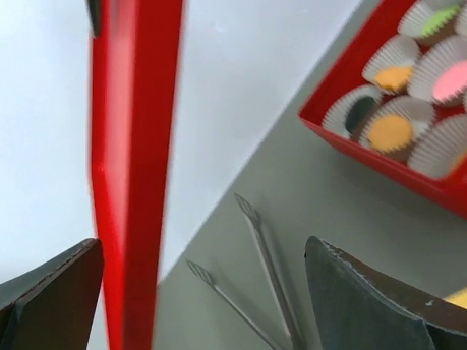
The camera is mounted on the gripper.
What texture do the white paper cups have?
Pleated ridges
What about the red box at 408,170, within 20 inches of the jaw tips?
yes
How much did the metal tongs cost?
Can't tell from the photo.
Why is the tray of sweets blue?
It's red, not blue.
